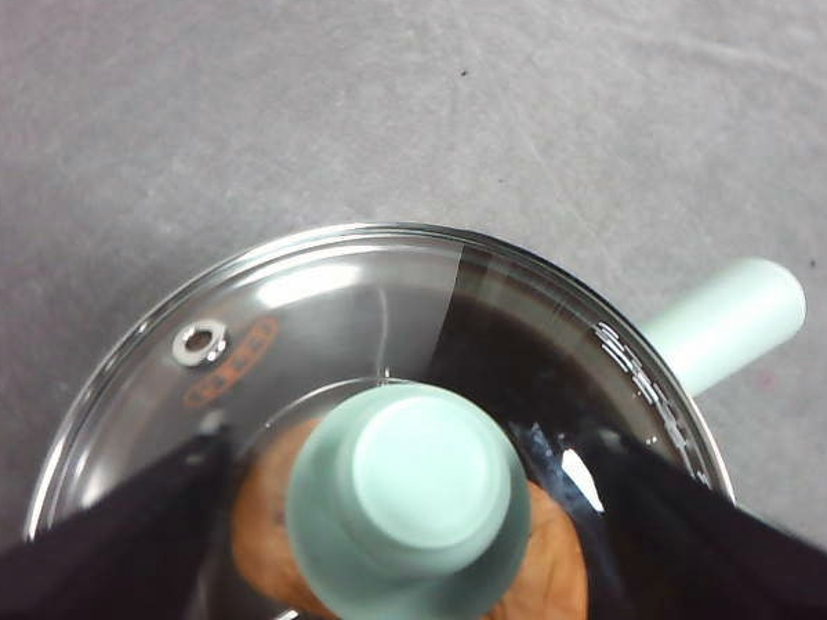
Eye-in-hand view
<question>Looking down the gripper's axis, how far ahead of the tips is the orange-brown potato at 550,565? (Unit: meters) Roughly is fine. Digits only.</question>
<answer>0.01</answer>
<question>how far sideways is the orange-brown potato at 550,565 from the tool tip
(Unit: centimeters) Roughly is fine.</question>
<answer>3 right</answer>
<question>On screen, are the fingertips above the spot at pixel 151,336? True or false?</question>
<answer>False</answer>
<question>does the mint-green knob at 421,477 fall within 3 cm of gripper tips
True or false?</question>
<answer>True</answer>
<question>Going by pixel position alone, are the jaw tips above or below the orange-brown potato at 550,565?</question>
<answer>Above</answer>
